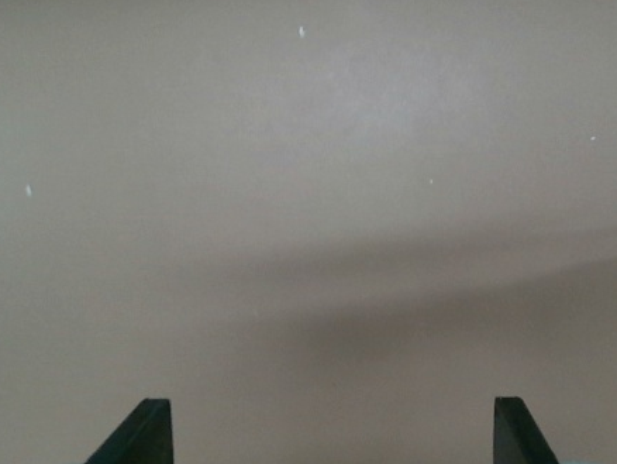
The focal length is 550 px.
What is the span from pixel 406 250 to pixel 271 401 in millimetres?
209

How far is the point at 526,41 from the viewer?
494 mm

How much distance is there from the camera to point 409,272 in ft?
1.777

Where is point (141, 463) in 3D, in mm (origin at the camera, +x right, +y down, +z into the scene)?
(-40, 55, 139)

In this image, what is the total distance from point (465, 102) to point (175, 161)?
291 millimetres

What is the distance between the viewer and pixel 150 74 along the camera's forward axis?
1.790 ft

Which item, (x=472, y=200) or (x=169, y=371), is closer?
(x=472, y=200)

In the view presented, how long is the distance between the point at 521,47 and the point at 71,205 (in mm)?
472

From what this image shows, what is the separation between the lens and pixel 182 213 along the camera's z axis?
562mm

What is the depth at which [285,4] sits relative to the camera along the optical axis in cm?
51.9

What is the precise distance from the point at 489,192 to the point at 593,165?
0.344 ft

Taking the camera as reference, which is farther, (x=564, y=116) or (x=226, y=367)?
(x=226, y=367)

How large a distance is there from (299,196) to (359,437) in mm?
256

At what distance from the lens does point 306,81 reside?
20.74 inches

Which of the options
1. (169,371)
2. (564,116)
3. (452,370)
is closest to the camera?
(564,116)

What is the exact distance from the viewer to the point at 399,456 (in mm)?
569

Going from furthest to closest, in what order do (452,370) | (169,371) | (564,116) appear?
(169,371) → (452,370) → (564,116)

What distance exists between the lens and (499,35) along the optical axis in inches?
19.55

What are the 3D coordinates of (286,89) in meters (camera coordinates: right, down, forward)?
(-0.021, -0.139, 0.530)

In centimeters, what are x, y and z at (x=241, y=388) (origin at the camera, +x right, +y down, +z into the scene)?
(-6.7, 16.0, 58.1)

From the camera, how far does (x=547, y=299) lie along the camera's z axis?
1.733ft

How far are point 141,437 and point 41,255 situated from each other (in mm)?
504

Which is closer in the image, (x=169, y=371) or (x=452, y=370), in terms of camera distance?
(x=452, y=370)
